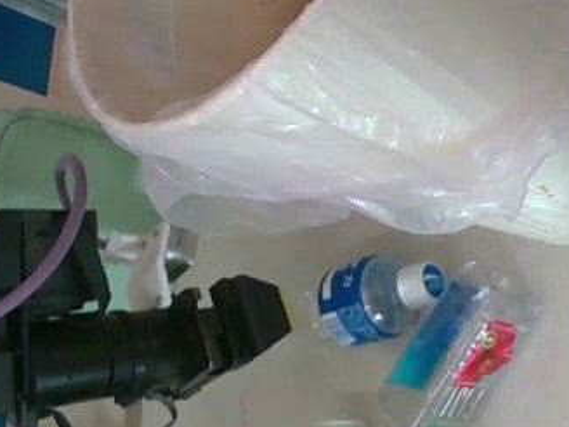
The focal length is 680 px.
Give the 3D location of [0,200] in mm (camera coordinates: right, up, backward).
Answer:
(-269, 11, -672)

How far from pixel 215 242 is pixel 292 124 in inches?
21.21

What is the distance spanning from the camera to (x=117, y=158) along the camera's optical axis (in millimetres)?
737

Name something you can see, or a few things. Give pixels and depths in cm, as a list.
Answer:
- blue label (346, 306): 49.7 cm
- mint-green soft case (6, 155): 67.3 cm

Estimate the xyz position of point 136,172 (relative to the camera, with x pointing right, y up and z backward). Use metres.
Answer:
(-0.157, 0.042, -0.750)

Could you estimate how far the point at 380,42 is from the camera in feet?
0.662

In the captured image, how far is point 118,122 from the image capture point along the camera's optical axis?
0.897 feet

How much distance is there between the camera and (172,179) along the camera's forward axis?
0.312 metres

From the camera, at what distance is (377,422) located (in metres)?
0.518

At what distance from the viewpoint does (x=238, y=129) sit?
0.231 meters

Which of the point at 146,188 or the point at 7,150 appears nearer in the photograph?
the point at 146,188

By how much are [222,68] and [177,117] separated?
162 mm

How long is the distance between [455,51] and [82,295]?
0.934 feet

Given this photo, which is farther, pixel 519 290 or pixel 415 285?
pixel 415 285

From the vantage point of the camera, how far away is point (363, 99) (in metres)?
0.217

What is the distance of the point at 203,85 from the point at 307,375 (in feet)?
1.014

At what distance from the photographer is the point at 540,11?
0.679ft

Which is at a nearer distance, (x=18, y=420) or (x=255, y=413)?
(x=18, y=420)
